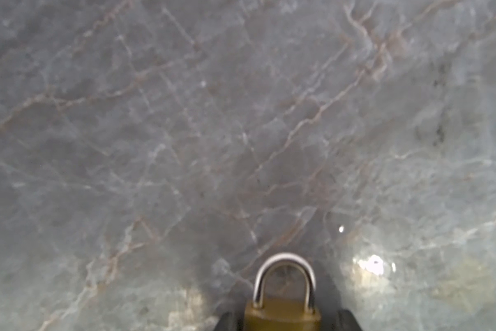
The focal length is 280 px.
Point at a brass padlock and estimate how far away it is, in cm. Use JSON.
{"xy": [280, 323], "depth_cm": 9.0}
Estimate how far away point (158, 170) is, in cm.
9.1
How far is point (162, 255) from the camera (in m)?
0.09
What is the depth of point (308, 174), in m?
0.09
